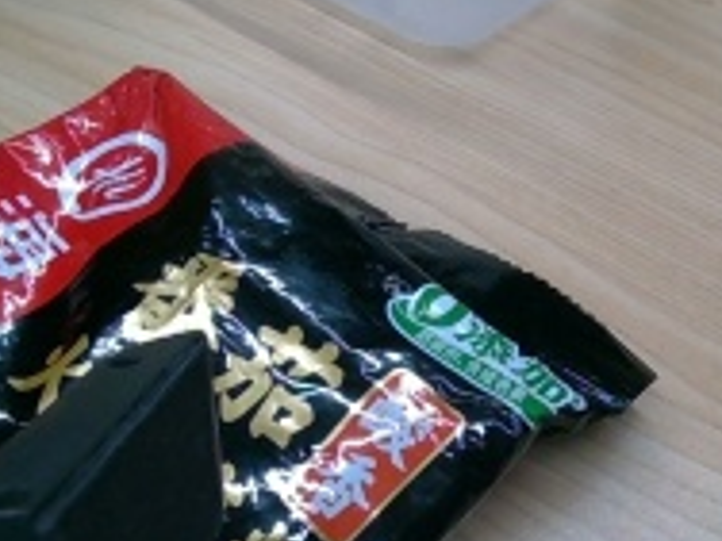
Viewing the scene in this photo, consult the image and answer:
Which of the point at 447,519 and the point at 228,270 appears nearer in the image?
the point at 447,519

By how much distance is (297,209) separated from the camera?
13.4cm

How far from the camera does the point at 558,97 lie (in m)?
0.27

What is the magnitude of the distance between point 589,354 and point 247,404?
0.09 m

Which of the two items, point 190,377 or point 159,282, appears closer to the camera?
point 190,377

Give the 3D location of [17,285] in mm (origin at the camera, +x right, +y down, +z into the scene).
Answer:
(-52, 3, 136)

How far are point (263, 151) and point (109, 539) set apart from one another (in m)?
0.09

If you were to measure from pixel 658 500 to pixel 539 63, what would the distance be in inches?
6.67

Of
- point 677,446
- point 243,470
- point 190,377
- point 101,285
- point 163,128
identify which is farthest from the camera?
point 677,446

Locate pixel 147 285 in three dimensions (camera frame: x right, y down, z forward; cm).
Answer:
(-3.1, 0.2, 12.8)

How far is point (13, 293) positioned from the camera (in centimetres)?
13.5

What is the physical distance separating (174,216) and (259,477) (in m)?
0.05

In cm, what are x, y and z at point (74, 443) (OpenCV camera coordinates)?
(-2.3, 1.4, 6.9)

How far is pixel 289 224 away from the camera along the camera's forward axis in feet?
0.43

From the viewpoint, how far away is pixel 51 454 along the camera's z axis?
2.68 inches

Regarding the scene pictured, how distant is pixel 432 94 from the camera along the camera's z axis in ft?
0.90

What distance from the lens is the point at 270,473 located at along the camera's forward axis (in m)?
0.11

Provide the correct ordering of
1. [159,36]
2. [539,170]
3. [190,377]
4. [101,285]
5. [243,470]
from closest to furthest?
[190,377] → [243,470] → [101,285] → [539,170] → [159,36]

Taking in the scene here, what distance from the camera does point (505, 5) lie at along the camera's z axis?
0.970 ft

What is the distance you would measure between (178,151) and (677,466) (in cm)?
12.3

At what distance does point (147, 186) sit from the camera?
14.5 cm

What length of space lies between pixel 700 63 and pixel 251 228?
0.729ft
